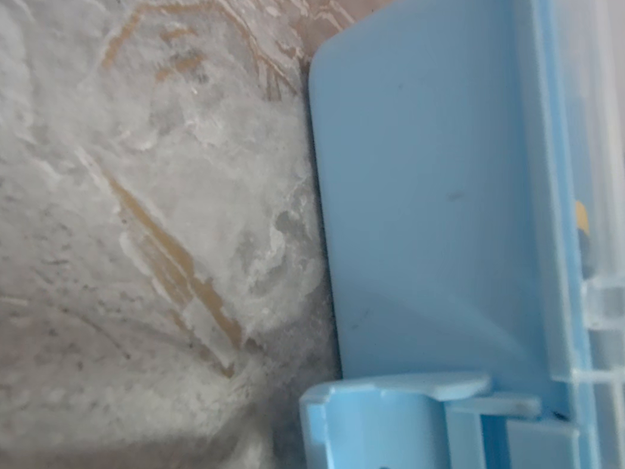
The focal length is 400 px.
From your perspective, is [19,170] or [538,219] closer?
[19,170]

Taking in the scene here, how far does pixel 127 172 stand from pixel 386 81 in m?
0.077

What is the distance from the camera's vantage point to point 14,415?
0.065 m

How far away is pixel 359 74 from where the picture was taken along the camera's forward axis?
128 millimetres

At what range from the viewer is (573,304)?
0.287ft

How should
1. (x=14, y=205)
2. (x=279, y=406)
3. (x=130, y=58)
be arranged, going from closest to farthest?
(x=14, y=205), (x=130, y=58), (x=279, y=406)

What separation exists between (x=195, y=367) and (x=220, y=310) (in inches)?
0.58

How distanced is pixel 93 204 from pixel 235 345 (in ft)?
0.154

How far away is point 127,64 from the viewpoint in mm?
91

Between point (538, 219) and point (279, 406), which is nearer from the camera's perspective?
point (538, 219)

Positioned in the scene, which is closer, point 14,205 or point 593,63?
point 14,205

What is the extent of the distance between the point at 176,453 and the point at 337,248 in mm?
75

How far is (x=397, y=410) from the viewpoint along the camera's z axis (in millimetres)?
104

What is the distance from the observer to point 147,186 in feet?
0.297

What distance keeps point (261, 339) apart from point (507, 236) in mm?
69

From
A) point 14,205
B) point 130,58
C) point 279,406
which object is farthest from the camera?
point 279,406

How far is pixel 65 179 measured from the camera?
0.077 m

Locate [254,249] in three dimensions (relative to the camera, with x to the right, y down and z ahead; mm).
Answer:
(-17, 5, 114)

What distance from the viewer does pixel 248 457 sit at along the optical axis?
102 millimetres

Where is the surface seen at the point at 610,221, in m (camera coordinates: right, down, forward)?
(0.066, -0.002, 0.090)

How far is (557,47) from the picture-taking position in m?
0.097

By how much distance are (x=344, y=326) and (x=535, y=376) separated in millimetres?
60

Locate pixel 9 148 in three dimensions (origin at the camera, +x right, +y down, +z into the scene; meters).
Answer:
(-0.053, -0.014, 0.071)
